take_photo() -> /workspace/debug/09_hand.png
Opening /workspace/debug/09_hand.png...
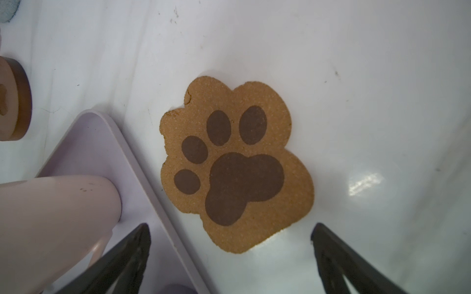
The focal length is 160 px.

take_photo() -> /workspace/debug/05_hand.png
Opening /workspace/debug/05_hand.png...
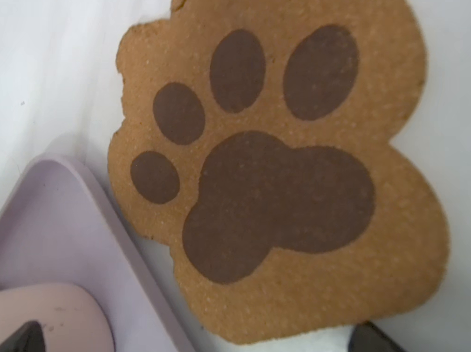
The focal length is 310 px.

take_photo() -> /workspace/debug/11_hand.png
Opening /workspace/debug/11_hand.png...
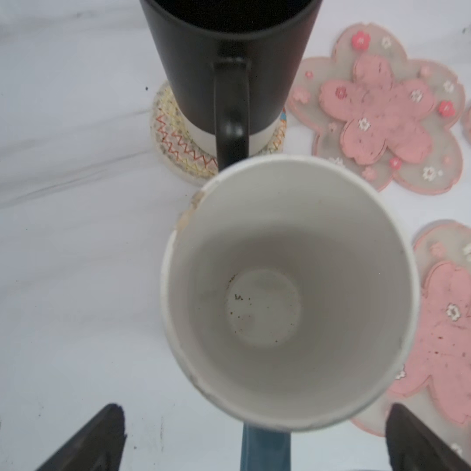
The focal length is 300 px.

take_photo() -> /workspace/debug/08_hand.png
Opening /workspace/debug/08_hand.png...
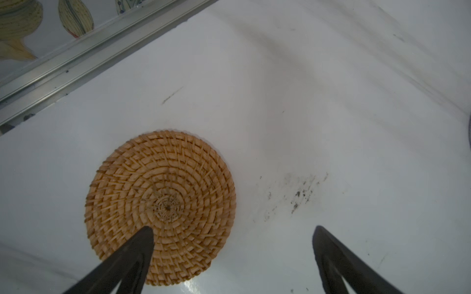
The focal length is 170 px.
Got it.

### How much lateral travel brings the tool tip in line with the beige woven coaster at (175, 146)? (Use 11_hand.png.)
Left by 56 mm.

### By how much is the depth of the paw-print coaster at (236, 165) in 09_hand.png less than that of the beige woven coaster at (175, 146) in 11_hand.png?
94 mm.

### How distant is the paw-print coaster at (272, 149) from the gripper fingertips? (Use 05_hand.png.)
Around 61 mm.

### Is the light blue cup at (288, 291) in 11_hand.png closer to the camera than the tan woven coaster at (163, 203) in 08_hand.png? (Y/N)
N.

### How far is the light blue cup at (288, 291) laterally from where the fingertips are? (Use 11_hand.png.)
Right by 25 mm.

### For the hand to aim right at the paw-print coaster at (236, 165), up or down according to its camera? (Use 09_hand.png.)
Up.

